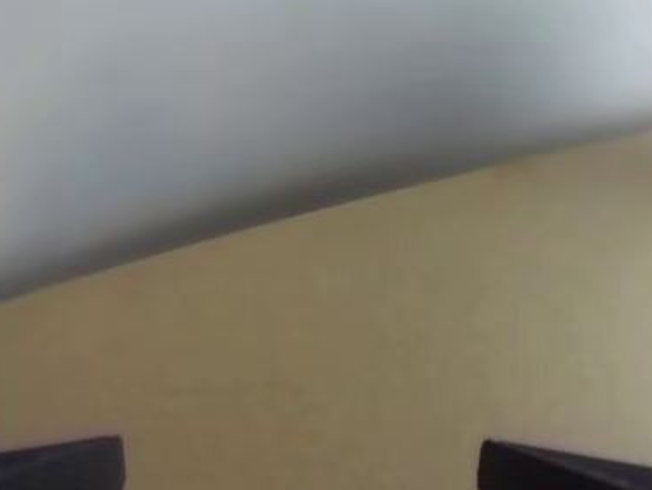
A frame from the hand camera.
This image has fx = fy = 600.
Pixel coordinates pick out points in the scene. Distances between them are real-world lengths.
distance from point x=507, y=489 to point x=256, y=165 is roughly 0.520 m
distance from point x=495, y=63 to point x=558, y=245 is roughly 0.217 m
distance from point x=116, y=130 to point x=471, y=97 is roughly 0.348 m
Out of point x=507, y=489 and point x=256, y=165, closest to the camera is point x=507, y=489.
Comparing how far point x=163, y=277 and point x=495, y=63 are from the camera, the farther is point x=495, y=63.
From the look of it, point x=116, y=130 is 0.521 m from the camera.
From the lens, point x=471, y=97 is about 0.592 m away.
